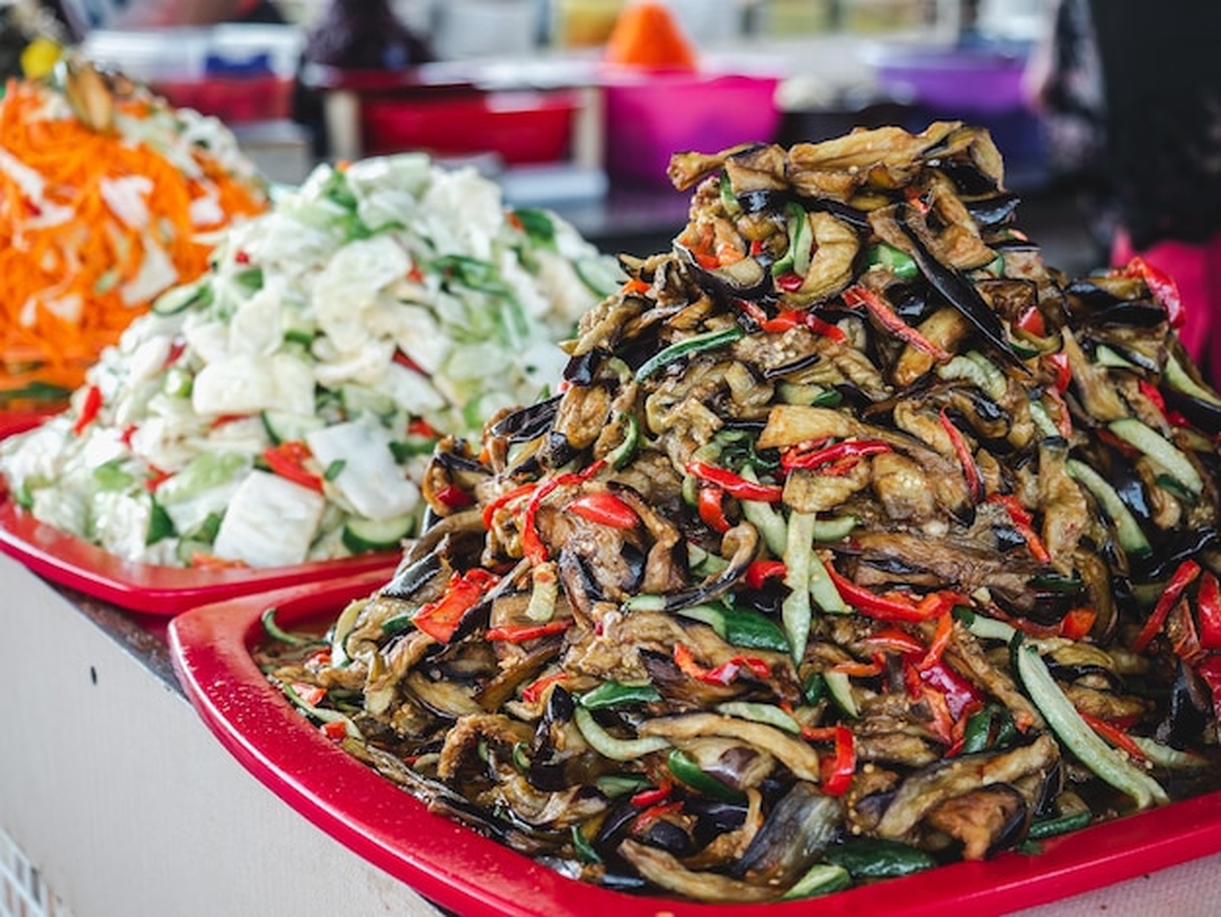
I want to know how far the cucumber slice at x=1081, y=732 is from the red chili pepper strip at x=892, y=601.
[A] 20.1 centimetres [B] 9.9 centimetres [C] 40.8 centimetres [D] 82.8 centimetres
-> [B] 9.9 centimetres
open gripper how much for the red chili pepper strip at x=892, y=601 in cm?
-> 1.1 centimetres
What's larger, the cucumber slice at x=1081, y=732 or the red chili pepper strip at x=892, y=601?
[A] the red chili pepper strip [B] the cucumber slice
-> [B] the cucumber slice
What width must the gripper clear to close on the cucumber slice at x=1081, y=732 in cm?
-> 1.2 centimetres
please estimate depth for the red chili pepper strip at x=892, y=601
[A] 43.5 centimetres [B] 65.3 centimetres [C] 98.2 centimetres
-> [C] 98.2 centimetres
